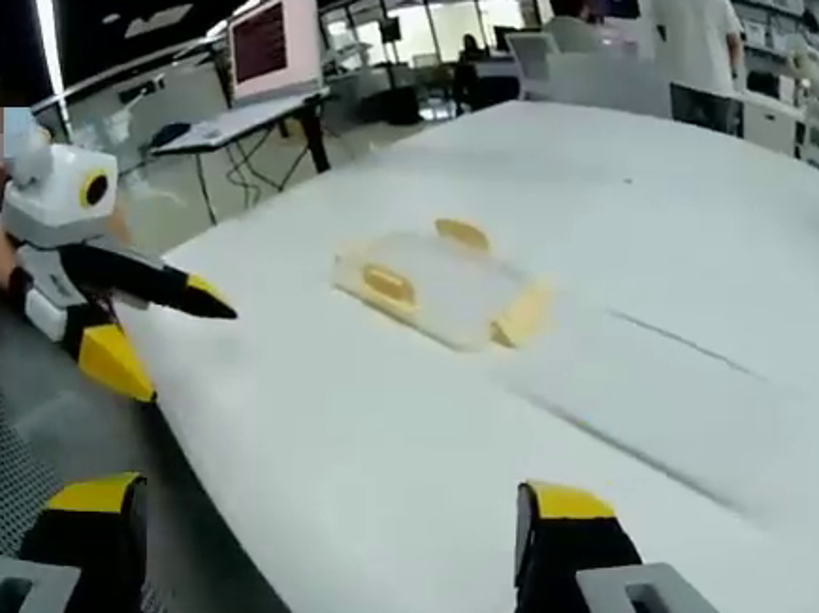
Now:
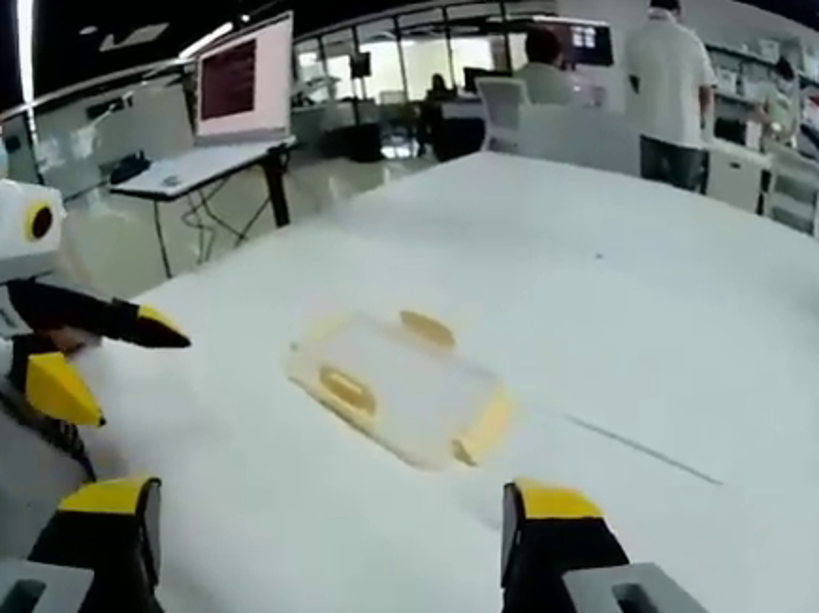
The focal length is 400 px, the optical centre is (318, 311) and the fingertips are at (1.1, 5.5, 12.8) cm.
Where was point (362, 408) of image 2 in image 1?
[402, 300]
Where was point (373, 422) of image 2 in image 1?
[414, 311]
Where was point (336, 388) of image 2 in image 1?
[377, 283]
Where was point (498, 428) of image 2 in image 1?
[537, 316]
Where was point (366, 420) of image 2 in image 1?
[406, 310]
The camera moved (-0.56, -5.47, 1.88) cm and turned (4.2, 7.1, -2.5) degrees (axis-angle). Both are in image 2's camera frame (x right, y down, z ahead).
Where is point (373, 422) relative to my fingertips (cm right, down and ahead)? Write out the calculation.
Same point in image 1: (414, 311)
Lens distortion: small
Without the rotation = (414, 311) rotated by (-4.2, -7.1, 2.5) degrees = (362, 343)
Parallax in y = 343 − 422 = -79 px
Pixels from centre = 343 − 311 = 32 px
Depth = (focal length × move down − pixels from centre × move ahead) / parallax = (400 × (-5.47) − 32 × 1.88) / (-79) = (-2188 − 60.16) / (-79) = -2248.16 / (-79) = 28.5 cm
Right of the camera ≈ 4.1 cm
Down from the camera ≈ 8.2 cm
From the fingertips = (right, down, depth) − fingertips = (4.1, 8.2, 28.5) − (1.1, 5.5, 12.8) = (3.0, 2.7, 15.7) cm
Would closing now pinch that exact spot? no
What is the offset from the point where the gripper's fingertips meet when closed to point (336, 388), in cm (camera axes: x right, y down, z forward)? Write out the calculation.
Same point in image 1: (377, 283)
Lens distortion: small
Without the rotation = (377, 283) rotated by (-4.2, -7.1, 2.5) degrees = (327, 314)
Parallax in y = 314 − 388 = -74 px
Pixels from centre = 314 − 311 = 3 px
Depth = (focal length × move down − pixels from centre × move ahead) / parallax = (400 × (-5.47) − 3 × 1.88) / (-74) = (-2188 − 5.64) / (-74) = -2193.64 / (-74) = 29.6 cm
Right of the camera = (x − centre x) × depth / focal length = (336 − 318) × 29.6 / 400 = 1.3 cm
Down from the camera = (y − centre y) × depth / focal length = (388 − 311) × 29.6 / 400 = 5.7 cm
From the fingertips = (right, down, depth) − fingertips = (1.3, 5.7, 29.6) − (1.1, 5.5, 12.8) = (0.2, 0.2, 16.8) cm
Would closing now pinch that exact spot? no
